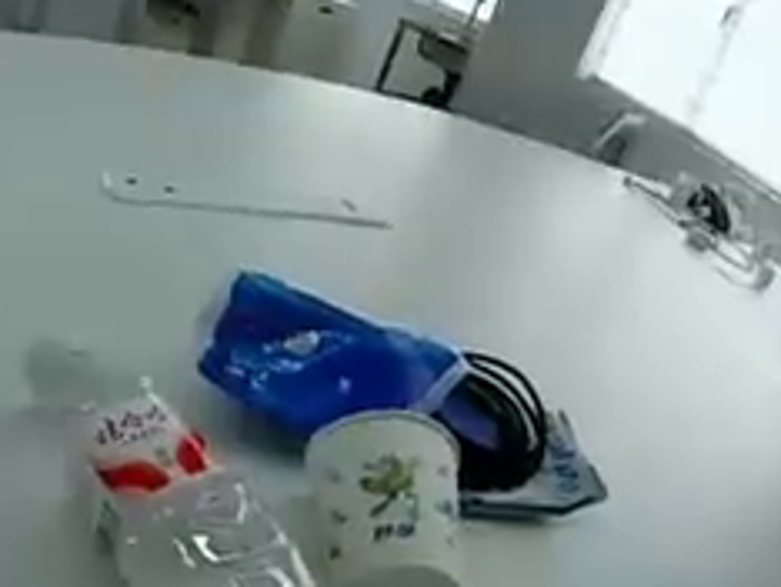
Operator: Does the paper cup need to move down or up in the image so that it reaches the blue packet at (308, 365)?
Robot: Up.
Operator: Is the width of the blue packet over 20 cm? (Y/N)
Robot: N.
